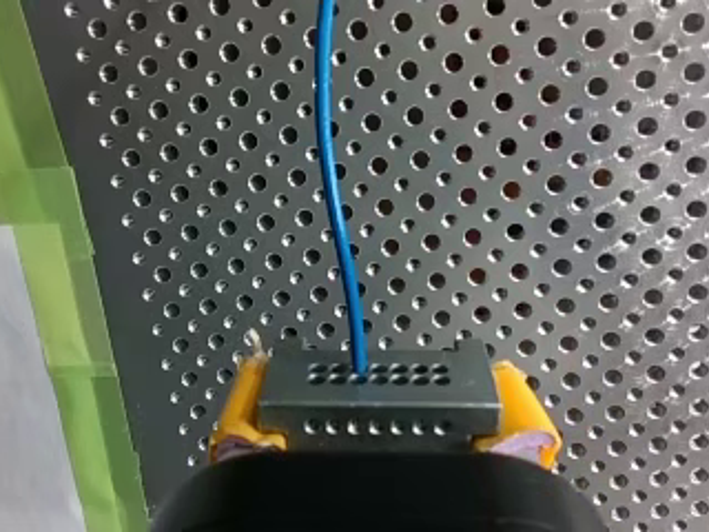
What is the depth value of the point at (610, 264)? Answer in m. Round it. 0.32 meters.
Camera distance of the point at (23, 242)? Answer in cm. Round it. 35 centimeters.
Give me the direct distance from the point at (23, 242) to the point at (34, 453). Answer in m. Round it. 0.13 meters.
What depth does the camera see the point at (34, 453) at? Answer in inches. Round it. 16 inches.
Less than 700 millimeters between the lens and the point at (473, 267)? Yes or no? Yes.
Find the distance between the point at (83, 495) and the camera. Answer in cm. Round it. 40 centimeters.
